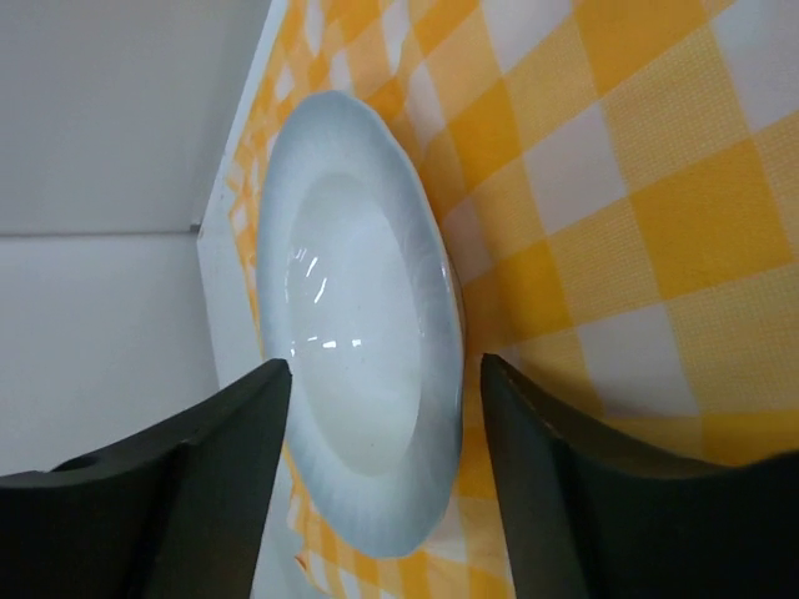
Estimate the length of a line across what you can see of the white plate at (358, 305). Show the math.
Actual size ≈ 16.4 cm
Opposite edges: (332, 93), (388, 555)
Size in the image = √((388 - 332)² + (555 - 93)²) = 465 px
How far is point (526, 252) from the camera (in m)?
0.143
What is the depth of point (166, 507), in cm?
7.3
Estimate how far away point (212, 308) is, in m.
0.638
